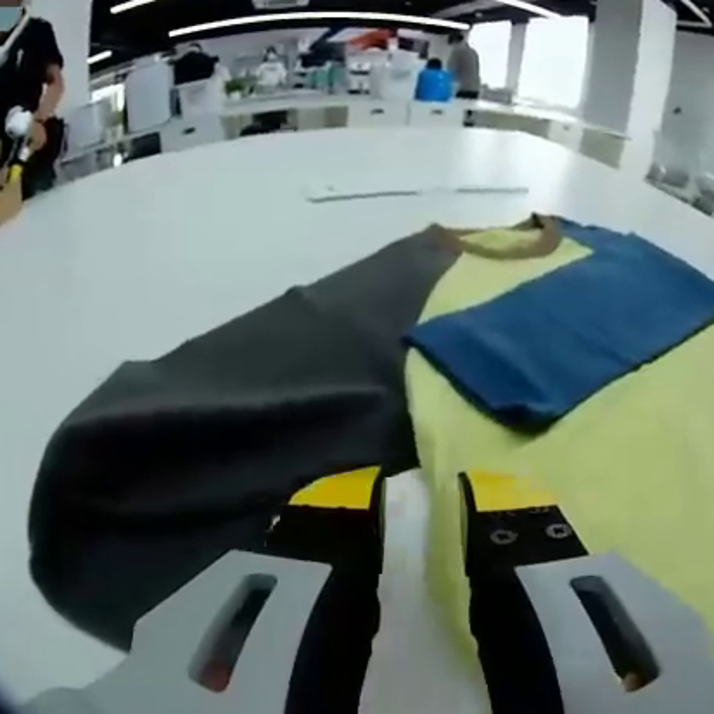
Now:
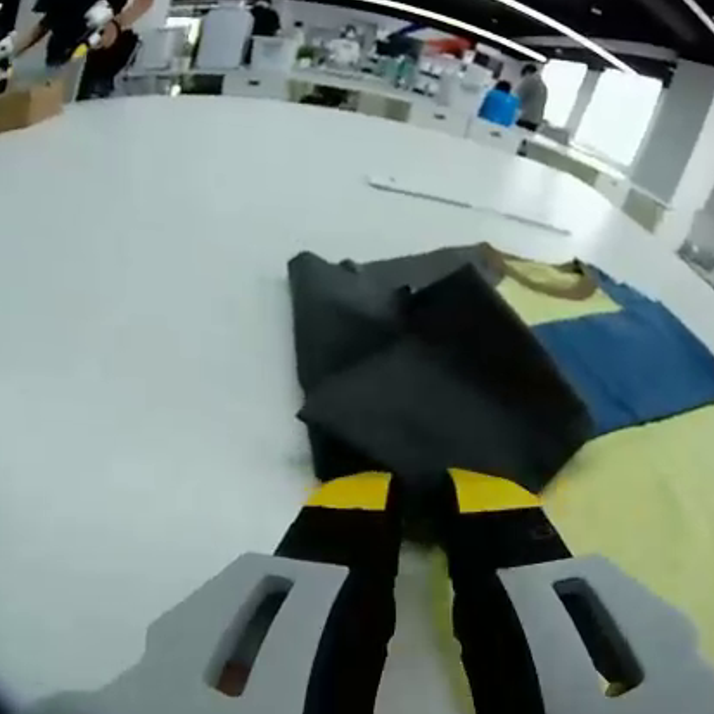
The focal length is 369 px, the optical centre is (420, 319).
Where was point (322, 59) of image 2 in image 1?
[252, 88]
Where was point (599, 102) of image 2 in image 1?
[531, 54]
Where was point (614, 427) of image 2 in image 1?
[607, 380]
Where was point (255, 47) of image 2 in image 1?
[181, 96]
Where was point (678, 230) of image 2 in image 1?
[641, 157]
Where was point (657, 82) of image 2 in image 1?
[583, 18]
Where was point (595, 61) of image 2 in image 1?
[517, 14]
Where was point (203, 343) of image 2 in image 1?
hidden
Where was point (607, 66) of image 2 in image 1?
[530, 16]
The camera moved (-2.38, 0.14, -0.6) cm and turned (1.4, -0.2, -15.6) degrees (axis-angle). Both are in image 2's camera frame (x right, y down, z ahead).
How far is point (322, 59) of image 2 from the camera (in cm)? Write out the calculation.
In image 1: (252, 88)
Lens distortion: too large to triangulate
Depth ≈ 428.7 cm
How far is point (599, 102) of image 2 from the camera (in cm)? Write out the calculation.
In image 1: (531, 54)
Lens distortion: too large to triangulate
Depth ≈ 471.6 cm
